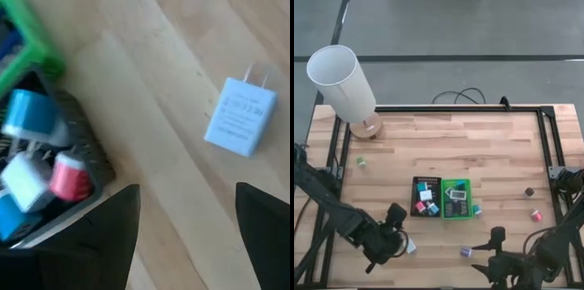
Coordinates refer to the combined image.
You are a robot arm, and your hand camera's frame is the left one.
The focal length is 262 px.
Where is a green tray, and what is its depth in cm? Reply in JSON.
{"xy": [26, 55], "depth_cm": 19.1}
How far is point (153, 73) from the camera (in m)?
0.219
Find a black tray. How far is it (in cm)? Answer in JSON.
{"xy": [87, 157], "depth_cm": 18.4}
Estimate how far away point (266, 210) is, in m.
0.078
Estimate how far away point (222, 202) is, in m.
0.202
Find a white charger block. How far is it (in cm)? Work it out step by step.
Pixel: (242, 117)
Edges: (228, 150), (253, 85)
Apparent span = √((253 - 228)² + (150 - 85)²) = 70 px
True span ≈ 4.6 cm
Depth = focal length · true span / apparent span = 262 · 4.6 / 70 = 17.2 cm
